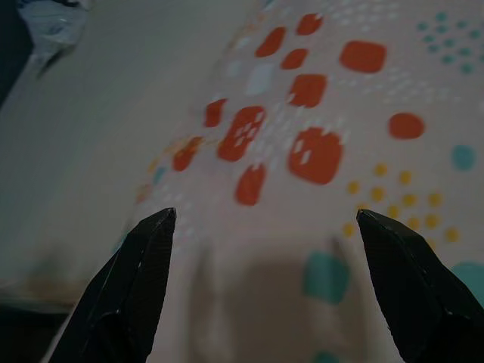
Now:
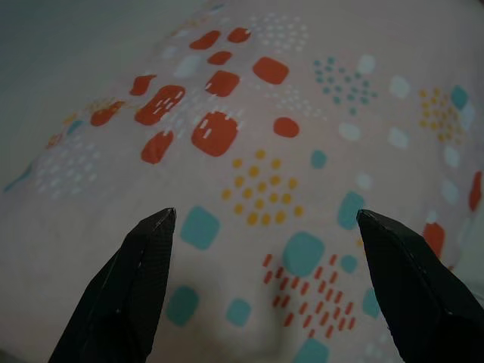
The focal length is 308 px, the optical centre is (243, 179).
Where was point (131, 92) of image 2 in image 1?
[206, 125]
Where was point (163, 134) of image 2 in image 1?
[254, 168]
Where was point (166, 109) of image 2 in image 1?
[250, 137]
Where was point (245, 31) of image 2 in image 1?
[315, 16]
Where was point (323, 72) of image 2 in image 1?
[434, 37]
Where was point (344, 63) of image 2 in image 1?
[462, 14]
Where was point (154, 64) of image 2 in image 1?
[221, 86]
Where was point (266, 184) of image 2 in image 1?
[398, 207]
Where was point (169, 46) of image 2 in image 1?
[231, 61]
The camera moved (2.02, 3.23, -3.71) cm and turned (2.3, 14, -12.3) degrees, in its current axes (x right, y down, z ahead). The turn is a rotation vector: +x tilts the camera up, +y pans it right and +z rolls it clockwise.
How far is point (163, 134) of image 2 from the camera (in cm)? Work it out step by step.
Match in image 1: (254, 168)
Lens distortion: small
Corrected for the turn = (254, 168) rotated by (-2.3, -14, 12.3) degrees = (179, 175)
Shift in y = 175 - 134 = 41 px
Pixels from centre = 175 - 179 = -4 px
Depth = (focal length * move down - pixels from centre * move ahead) / shift = (308 * 3.23 - (-4) * (-3.71)) / 41 = (994.84 - 14.84) / 41 = 980 / 41 = 23.9 cm
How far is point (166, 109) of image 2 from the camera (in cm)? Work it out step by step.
Match in image 1: (250, 137)
Lens distortion: small
Corrected for the turn = (250, 137) rotated by (-2.3, -14, 12.3) degrees = (182, 143)
Shift in y = 143 - 109 = 34 px
Pixels from centre = 143 - 179 = -36 px
Depth = (focal length * move down - pixels from centre * move ahead) / shift = (308 * 3.23 - (-36) * (-3.71)) / 34 = (994.84 - 133.56) / 34 = 861.28 / 34 = 25.3 cm
